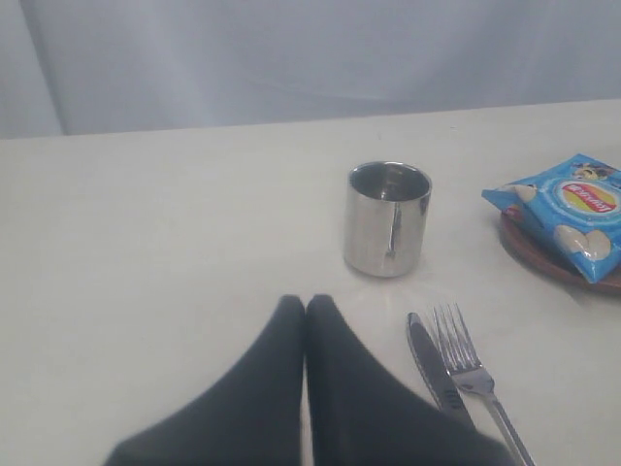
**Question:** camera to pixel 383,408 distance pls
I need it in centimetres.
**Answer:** 6.6 centimetres

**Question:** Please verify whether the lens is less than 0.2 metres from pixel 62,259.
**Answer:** no

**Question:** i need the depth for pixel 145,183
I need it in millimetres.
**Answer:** 535 millimetres

